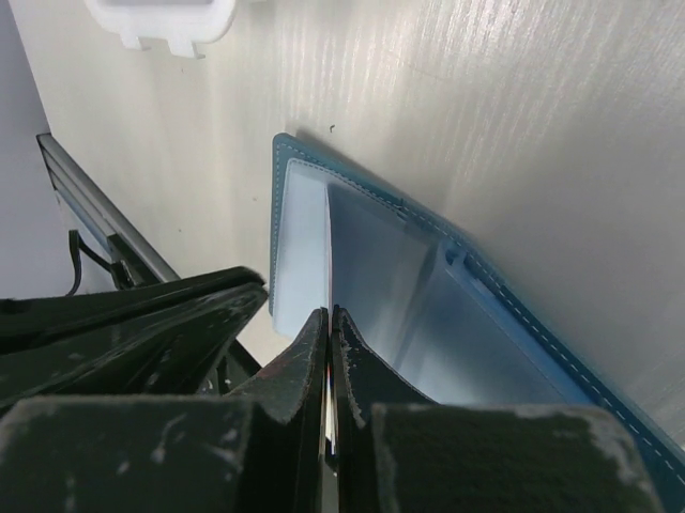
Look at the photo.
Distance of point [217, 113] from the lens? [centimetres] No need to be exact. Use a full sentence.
Point [217, 113] appears at a camera distance of 19 centimetres.
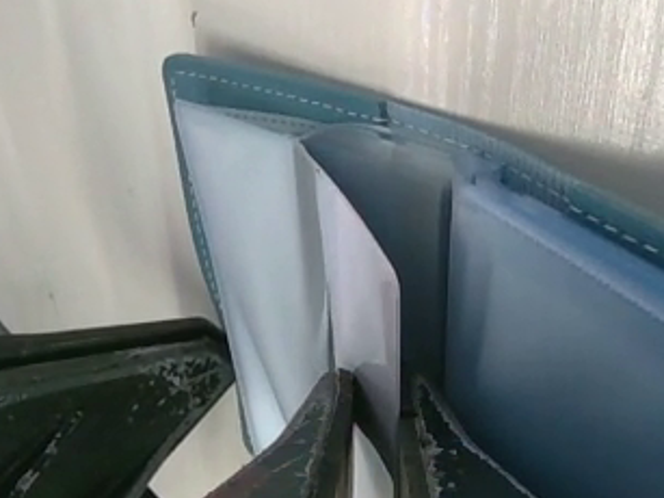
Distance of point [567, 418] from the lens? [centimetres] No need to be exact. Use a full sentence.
Point [567, 418] appears at a camera distance of 11 centimetres.
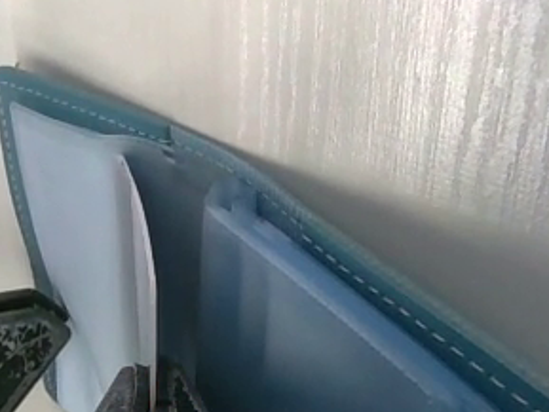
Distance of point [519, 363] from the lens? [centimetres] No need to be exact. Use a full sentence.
Point [519, 363] appears at a camera distance of 10 centimetres.
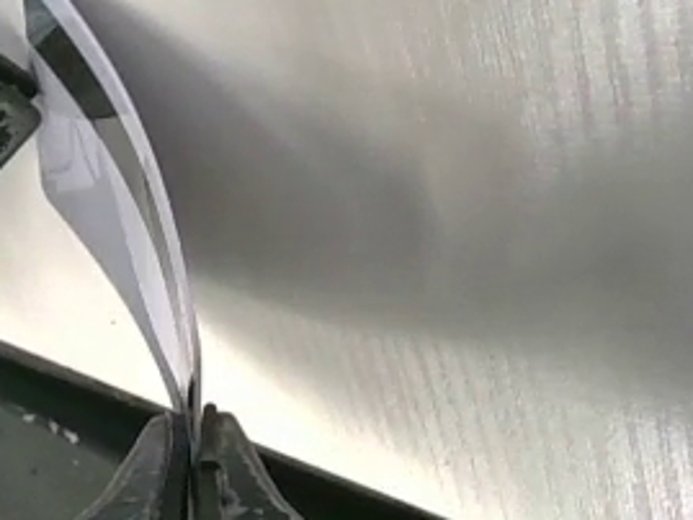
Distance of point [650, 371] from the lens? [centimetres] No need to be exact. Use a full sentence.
Point [650, 371] appears at a camera distance of 11 centimetres.
